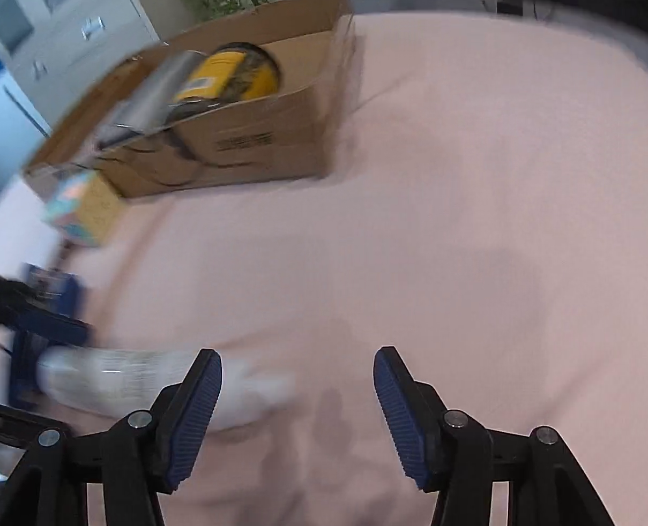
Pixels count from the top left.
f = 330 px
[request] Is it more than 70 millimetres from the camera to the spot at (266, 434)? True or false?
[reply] True
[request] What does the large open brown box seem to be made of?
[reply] Cardboard
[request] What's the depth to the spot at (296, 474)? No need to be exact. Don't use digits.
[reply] One hundred forty millimetres
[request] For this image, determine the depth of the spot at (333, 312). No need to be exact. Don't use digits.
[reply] One hundred eighty-five millimetres
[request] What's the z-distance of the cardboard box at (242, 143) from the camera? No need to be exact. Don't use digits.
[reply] Two hundred twenty-one millimetres
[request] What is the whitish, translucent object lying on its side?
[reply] A plastic bottle
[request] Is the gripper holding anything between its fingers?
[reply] No, there is nothing held between the gripper's fingers.
